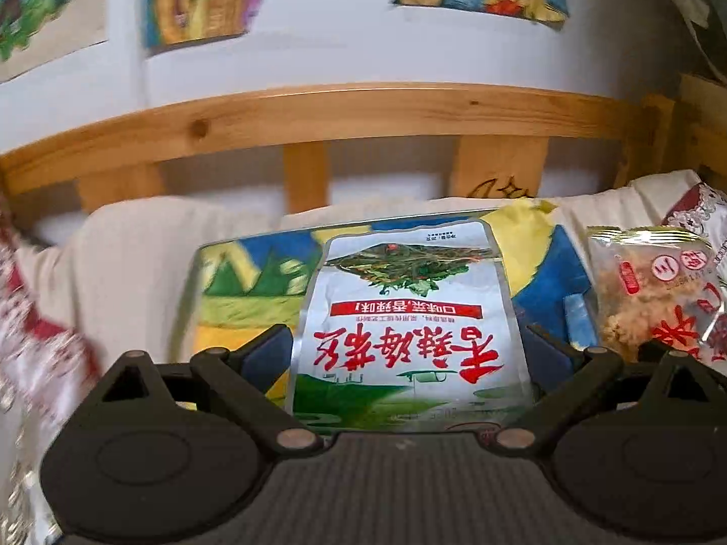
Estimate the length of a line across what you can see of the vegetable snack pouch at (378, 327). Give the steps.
True span ≈ 9.2 cm
Edges: (300, 329), (516, 324)
Span in the image = √((516 − 300)² + (329 − 324)²) = 216 px
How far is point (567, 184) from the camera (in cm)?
48.8
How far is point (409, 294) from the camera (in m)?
0.16
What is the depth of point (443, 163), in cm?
43.5
